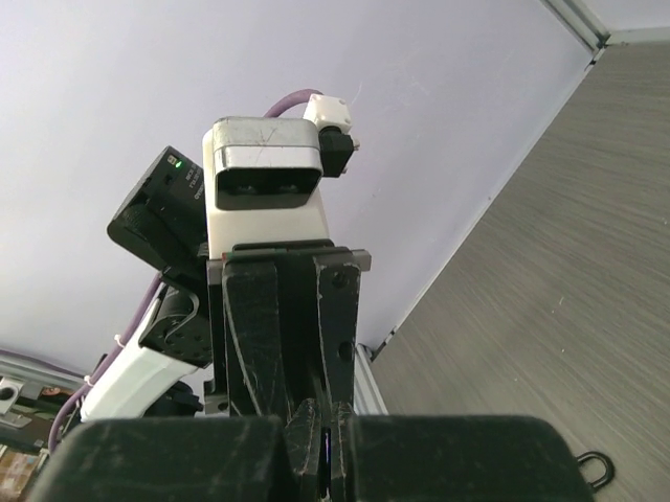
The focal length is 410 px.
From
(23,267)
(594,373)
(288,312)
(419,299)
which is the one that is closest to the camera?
(288,312)

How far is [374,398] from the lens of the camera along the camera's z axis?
661mm

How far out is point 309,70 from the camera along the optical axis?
1.732 ft

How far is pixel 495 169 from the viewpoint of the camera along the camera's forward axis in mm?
632

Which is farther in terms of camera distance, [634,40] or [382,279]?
[382,279]

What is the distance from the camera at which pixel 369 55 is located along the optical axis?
0.534m

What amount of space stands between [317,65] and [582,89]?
35.6cm

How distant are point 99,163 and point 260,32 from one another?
26.1 cm

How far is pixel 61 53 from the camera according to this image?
0.455m

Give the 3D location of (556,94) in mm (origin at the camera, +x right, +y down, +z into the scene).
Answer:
(322, -228, 594)

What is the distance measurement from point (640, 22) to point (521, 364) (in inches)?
17.89

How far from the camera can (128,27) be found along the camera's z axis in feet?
1.517

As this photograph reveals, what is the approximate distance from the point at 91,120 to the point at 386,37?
0.385m

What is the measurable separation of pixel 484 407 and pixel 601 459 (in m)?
0.143

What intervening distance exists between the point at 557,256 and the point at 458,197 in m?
0.202

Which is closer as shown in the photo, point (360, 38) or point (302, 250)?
point (302, 250)

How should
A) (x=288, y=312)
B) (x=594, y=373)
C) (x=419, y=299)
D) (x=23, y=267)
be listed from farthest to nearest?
(x=419, y=299)
(x=23, y=267)
(x=594, y=373)
(x=288, y=312)

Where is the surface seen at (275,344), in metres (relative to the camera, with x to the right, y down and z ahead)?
(-0.025, 0.038, 0.167)

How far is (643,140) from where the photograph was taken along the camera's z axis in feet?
1.502

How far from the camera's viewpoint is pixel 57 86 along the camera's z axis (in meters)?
0.469

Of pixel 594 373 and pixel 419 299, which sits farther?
pixel 419 299

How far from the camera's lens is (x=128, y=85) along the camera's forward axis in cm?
48.9

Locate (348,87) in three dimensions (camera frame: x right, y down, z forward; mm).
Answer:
(15, -218, 546)
